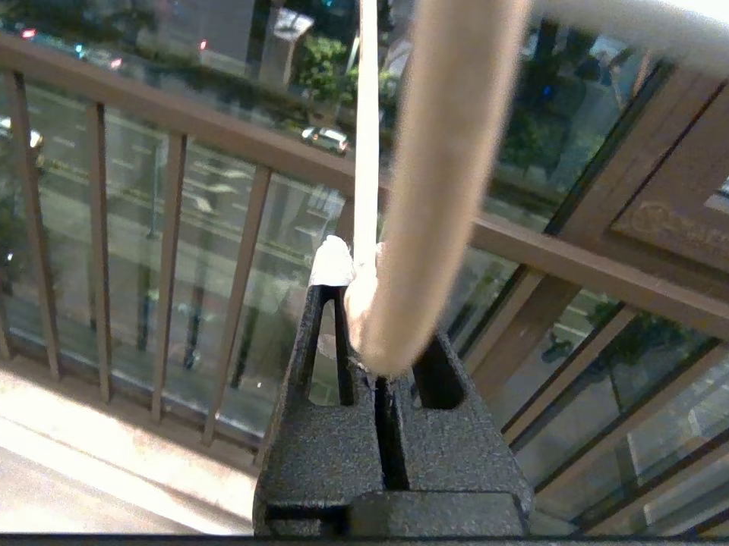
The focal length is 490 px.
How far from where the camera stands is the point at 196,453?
3.601 ft

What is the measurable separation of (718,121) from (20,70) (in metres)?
0.822

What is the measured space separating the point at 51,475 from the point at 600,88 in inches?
55.64

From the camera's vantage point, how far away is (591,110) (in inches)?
22.80

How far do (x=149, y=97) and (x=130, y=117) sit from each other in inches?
3.27

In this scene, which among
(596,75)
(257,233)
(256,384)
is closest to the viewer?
(596,75)

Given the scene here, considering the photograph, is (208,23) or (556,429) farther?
(556,429)

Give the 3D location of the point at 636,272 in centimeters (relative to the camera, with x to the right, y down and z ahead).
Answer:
(32.8, 0.0, 62.8)

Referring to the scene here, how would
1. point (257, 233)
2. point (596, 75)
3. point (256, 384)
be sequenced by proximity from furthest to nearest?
point (256, 384) > point (257, 233) > point (596, 75)

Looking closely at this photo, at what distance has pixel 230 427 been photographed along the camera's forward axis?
108.8cm

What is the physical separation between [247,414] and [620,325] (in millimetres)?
739

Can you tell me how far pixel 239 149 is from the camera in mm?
609

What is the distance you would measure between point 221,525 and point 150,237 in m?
0.665

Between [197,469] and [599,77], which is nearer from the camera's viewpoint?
[599,77]

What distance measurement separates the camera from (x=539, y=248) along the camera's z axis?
60.4cm

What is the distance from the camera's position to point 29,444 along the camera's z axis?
3.680 ft

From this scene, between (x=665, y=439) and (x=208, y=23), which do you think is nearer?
(x=208, y=23)

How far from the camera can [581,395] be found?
79.2 cm

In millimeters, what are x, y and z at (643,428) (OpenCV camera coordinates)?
(437, 245, 813)

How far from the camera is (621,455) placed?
2.846 feet

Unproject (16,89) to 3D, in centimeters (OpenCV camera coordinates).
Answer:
(-49.2, -26.1, 65.0)

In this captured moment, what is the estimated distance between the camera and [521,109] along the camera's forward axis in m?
0.591

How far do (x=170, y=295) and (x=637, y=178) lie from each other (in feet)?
2.403
